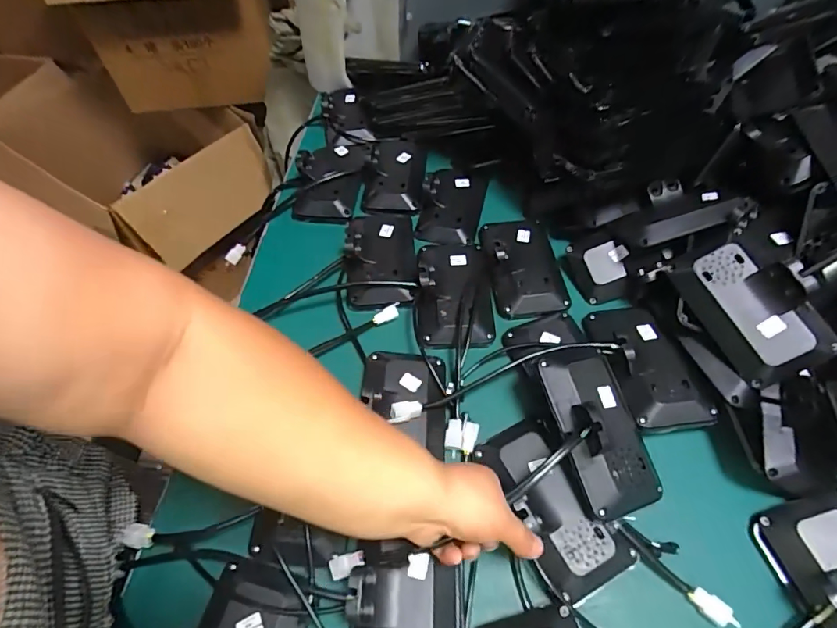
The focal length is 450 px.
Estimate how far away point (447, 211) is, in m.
0.657
